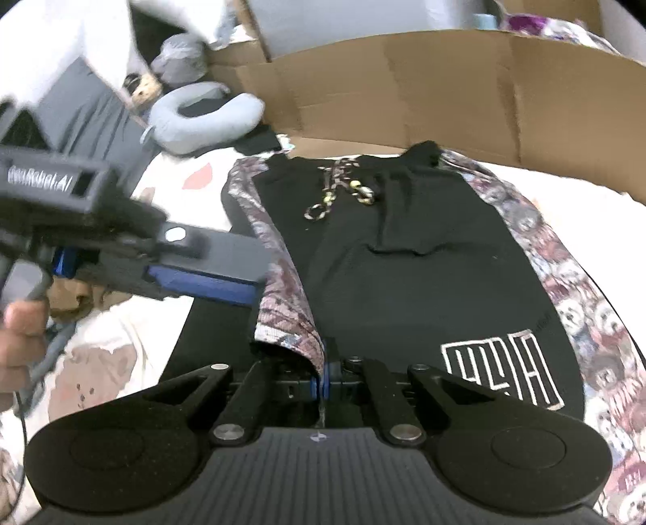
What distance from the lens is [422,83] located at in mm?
380

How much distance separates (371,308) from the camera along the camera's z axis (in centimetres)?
25.8

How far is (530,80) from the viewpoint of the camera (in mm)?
244

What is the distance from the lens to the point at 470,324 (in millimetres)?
217

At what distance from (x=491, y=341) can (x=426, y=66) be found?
393 mm

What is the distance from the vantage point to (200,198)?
1.707 feet

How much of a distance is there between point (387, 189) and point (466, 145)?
0.590ft

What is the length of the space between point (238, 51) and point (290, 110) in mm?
208

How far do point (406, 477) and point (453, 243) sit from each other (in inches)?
10.69

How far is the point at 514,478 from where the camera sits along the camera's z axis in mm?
36

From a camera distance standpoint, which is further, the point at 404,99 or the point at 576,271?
the point at 404,99

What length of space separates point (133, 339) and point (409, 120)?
550mm

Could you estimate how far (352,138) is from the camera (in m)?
0.58

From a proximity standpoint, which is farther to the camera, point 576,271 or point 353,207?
point 353,207

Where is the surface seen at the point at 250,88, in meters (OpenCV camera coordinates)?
(-0.178, -0.463, 0.632)

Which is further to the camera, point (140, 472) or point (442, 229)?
point (442, 229)

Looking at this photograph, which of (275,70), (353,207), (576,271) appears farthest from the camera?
(275,70)

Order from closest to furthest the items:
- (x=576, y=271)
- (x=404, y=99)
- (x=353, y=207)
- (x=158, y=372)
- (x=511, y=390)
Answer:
(x=511, y=390)
(x=576, y=271)
(x=158, y=372)
(x=353, y=207)
(x=404, y=99)

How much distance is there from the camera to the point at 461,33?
0.27 m

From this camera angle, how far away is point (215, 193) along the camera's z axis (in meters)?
0.52

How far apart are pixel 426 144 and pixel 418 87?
109 mm

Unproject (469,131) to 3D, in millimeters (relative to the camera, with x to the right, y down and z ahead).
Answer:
(226, -217, 381)

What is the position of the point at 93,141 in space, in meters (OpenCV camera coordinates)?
(-0.558, -0.324, 0.520)
